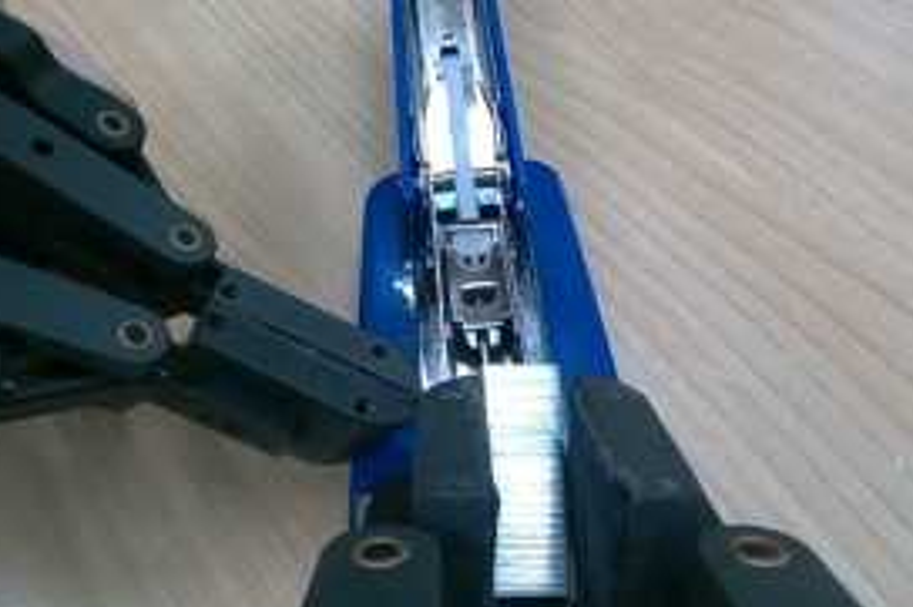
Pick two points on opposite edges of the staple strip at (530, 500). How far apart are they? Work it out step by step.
True span ≈ 3.0 cm
Edge pixels: (522, 367), (536, 598)
Span in pixels = √((536 - 522)² + (598 - 367)²) = 231 px
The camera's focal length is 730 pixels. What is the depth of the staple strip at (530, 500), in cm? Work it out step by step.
Depth = focal length · true span / span in pixels = 730 · 3.0 / 231 = 9.5 cm
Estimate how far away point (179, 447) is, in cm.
15.8
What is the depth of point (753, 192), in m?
0.184
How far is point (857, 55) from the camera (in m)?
0.206
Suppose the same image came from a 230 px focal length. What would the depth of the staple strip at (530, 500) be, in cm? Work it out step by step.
Depth = focal length · true span / span in pixels = 230 · 3.0 / 231 = 3.0 cm
